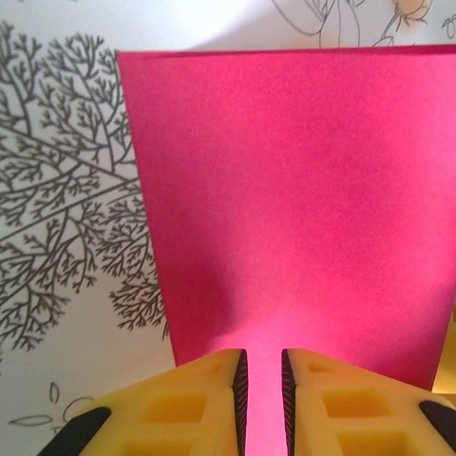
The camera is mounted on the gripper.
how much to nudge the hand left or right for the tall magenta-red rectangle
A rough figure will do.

right by 12 millimetres

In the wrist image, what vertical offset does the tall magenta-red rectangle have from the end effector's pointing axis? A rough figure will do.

up by 42 millimetres

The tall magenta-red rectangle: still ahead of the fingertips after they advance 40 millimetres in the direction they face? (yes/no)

no

